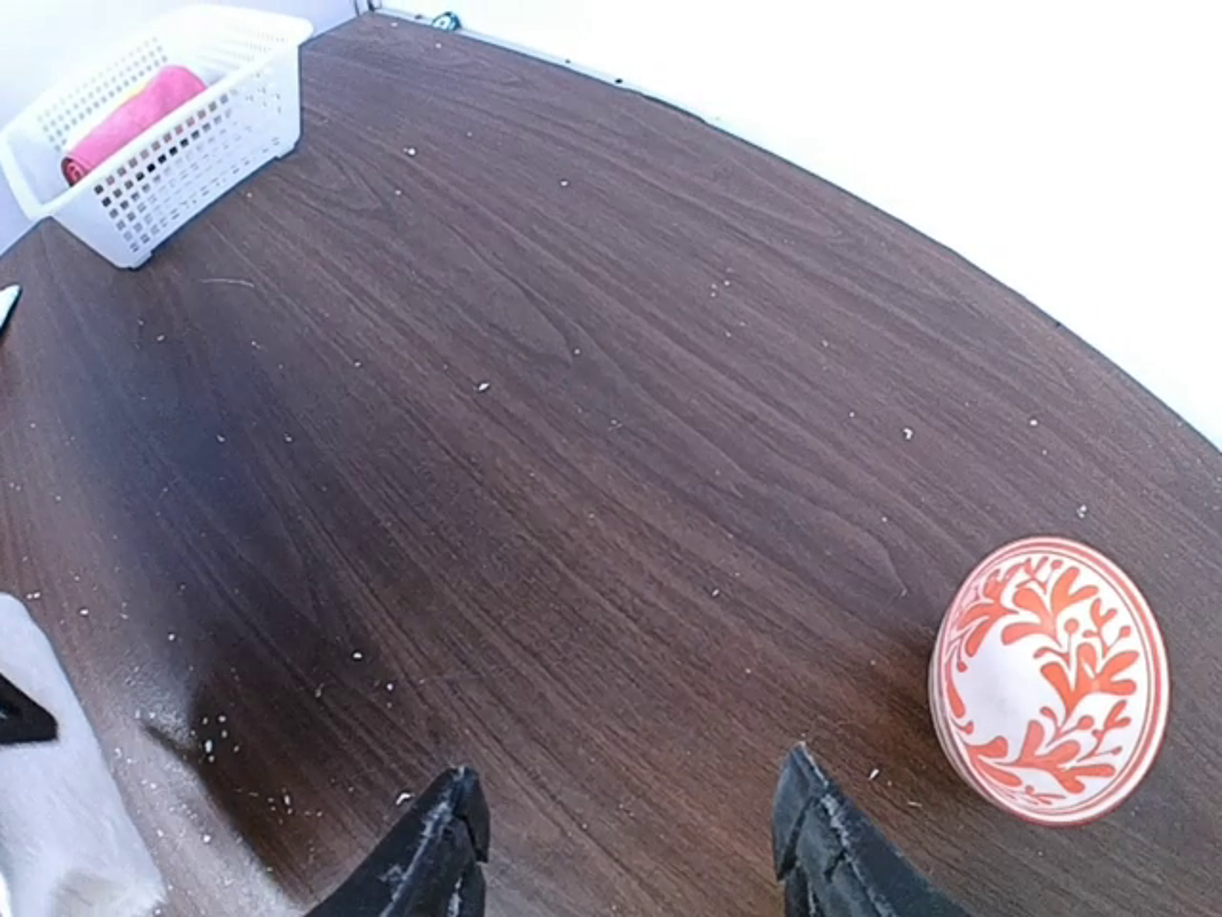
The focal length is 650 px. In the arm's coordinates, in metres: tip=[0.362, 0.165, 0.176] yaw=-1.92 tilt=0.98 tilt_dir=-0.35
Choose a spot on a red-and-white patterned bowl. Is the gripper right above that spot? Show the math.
Red-and-white patterned bowl: at (1051, 679)
Where the gripper would land: (631, 813)
Offset right in the image ≈ 0.188 m
Offset up in the image ≈ 0.034 m
Image right, in the arm's axes = (cos(yaw), sin(yaw)) = (cos(-1.92), sin(-1.92)) = (-0.342, -0.940)
Image up, in the arm's axes = (-sin(yaw), cos(yaw)) = (0.940, -0.342)
Move = offset right · image right + offset up · image up = 0.188 · (-0.342, -0.940) + 0.034 · (0.940, -0.342) = (-0.032, -0.188) m
New position = tip + move = (0.362, 0.165) + (-0.032, -0.188) = (0.330, -0.023) m
Length of the move = √((-0.032)² + (-0.188)²) = 0.191 m
Lined up (within 0.02 m)? 0.191 ≥ 0.02, so no
